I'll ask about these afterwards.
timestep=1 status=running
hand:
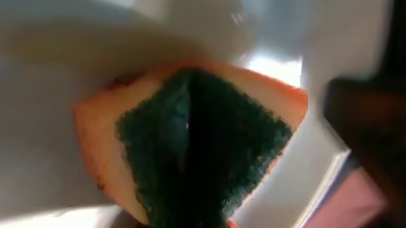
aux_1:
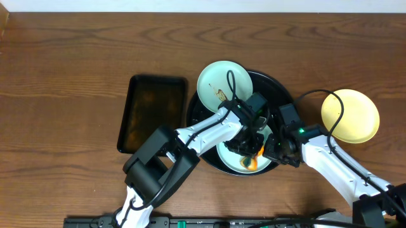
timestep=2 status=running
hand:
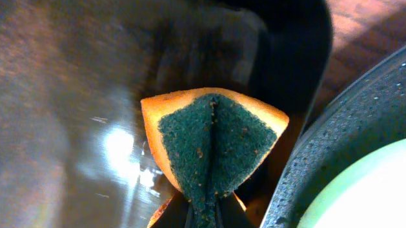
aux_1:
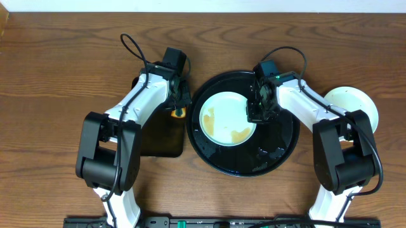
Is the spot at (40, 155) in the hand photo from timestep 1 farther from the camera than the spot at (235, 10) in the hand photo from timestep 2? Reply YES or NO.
NO.
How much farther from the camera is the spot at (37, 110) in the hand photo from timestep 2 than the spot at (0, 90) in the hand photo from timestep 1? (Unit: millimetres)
41
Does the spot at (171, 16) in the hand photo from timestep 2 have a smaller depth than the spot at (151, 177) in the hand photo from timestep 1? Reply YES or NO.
NO.
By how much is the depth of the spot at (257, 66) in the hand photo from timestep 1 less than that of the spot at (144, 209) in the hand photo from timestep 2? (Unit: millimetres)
30
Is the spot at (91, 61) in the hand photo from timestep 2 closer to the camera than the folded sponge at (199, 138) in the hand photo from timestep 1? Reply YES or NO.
NO.
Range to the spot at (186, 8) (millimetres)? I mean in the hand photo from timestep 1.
77
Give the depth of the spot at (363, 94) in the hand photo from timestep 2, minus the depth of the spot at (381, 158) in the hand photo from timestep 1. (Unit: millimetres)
29
